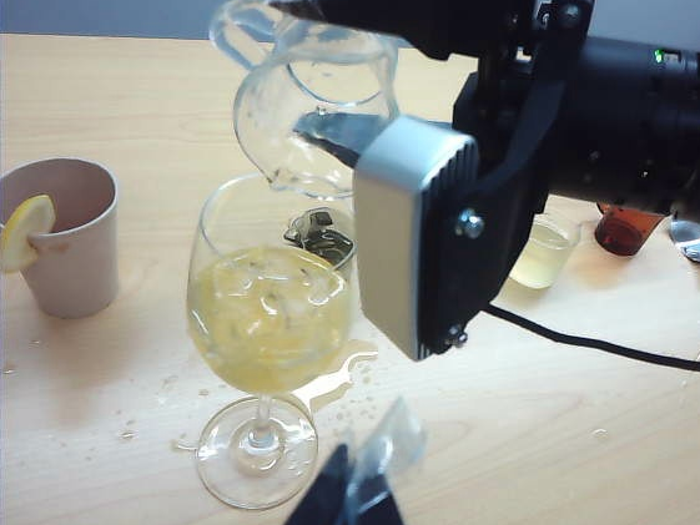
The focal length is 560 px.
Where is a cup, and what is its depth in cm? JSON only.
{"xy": [71, 279], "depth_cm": 37.3}
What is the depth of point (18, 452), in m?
0.33
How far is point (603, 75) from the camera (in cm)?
18.1
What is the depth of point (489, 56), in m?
0.18
